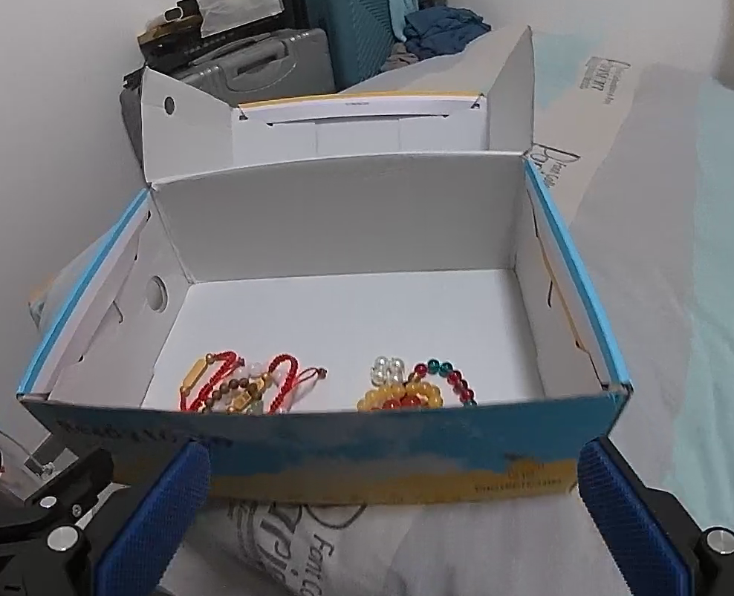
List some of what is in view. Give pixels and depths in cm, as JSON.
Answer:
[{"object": "white printed pillow", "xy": [356, 561], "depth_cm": 26.2}]

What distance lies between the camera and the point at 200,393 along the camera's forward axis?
0.343 meters

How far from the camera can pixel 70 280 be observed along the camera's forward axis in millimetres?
537

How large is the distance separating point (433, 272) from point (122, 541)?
386mm

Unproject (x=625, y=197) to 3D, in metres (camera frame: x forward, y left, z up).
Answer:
(0.516, -0.332, 0.135)

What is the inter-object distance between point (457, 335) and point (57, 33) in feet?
3.247

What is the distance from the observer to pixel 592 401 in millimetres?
185

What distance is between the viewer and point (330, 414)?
0.197 meters

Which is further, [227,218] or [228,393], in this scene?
[227,218]

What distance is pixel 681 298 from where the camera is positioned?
1.204 ft

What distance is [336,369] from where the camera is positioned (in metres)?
0.359

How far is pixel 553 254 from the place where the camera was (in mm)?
281

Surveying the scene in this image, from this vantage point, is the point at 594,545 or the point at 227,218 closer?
the point at 594,545

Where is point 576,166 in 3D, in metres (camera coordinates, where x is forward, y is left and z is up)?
(0.589, -0.296, 0.192)

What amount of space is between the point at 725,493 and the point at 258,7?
43.85 inches

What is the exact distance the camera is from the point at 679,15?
83.3cm

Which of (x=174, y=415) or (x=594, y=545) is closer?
(x=174, y=415)

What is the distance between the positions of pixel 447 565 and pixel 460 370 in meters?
0.149
